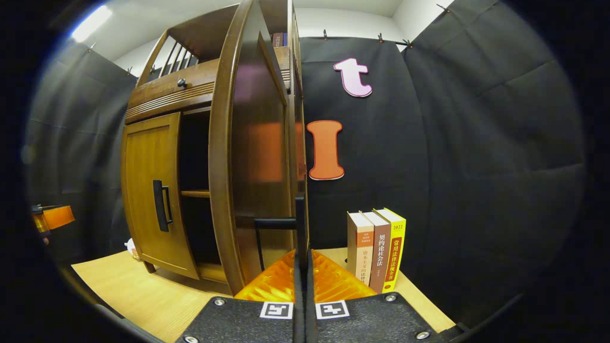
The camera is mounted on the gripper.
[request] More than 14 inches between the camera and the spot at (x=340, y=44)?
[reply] Yes.
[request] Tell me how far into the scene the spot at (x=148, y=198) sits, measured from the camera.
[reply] Around 0.379 metres.
